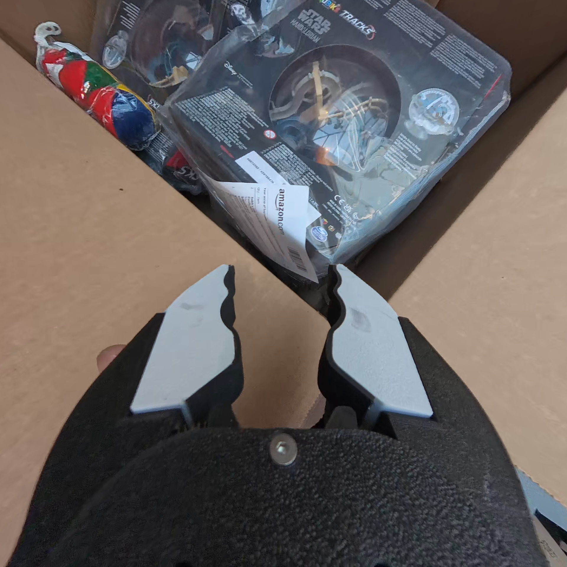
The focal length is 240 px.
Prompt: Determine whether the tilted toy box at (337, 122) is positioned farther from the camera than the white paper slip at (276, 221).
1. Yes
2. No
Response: 1

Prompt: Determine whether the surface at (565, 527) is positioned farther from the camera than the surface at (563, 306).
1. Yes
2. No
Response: 1

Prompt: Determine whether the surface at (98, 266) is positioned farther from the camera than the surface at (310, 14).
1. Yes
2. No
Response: 2

